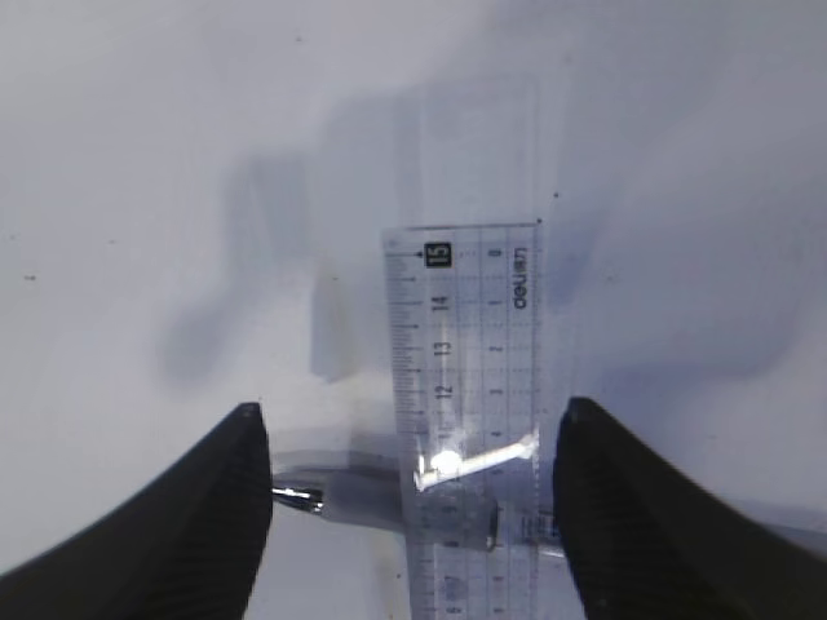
The pen at (389, 496) closer than 8 centimetres to the fingertips?
A. Yes
B. No
Answer: A. Yes
